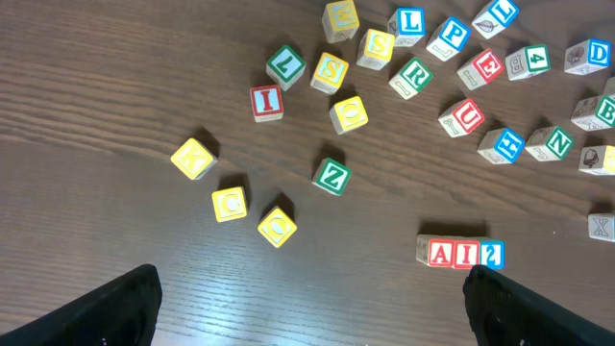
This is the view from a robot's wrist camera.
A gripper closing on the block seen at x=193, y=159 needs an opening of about 3.4 cm.
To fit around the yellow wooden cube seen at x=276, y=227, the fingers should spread 3.1 cm.
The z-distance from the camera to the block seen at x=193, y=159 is 30.4 cm.
